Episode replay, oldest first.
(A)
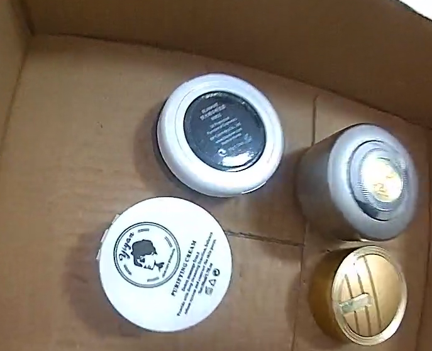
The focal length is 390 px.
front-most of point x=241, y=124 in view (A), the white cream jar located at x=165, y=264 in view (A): white cream jar located at x=165, y=264 in view (A)
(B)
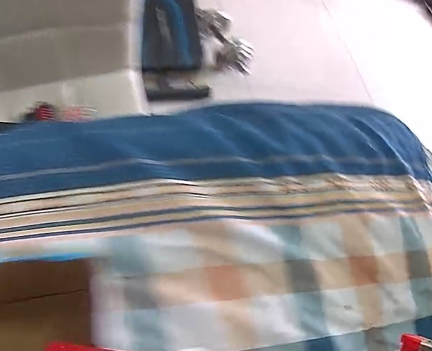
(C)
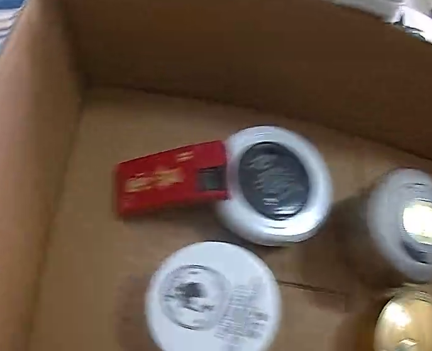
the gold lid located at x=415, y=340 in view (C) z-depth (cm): 20
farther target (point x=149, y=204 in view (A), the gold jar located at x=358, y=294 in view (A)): gold jar located at x=358, y=294 in view (A)
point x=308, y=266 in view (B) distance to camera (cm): 34
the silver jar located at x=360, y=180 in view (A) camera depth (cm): 21
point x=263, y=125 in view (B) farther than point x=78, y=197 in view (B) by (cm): 8
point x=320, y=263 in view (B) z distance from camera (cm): 34
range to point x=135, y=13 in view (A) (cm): 22
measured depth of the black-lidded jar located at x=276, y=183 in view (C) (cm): 23
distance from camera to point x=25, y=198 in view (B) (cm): 29
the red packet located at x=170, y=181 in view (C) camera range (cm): 22
